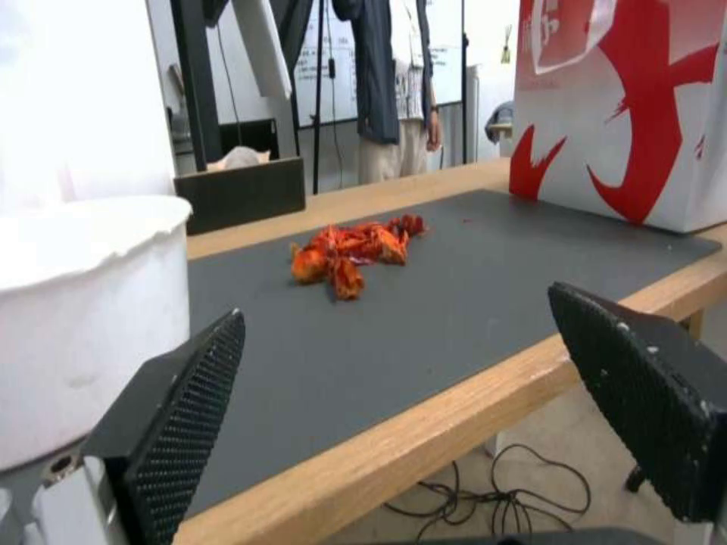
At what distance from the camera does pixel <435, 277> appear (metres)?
Looks like 0.405 m.
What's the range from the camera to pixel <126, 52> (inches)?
25.3 in from the camera.
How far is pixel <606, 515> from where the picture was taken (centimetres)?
113.9 cm, roughly.
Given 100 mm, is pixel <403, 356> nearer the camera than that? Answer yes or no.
no
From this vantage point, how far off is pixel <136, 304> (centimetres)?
It's 25.0 cm away.
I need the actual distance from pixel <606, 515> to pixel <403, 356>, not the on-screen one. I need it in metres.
That's roughly 1.233 m.
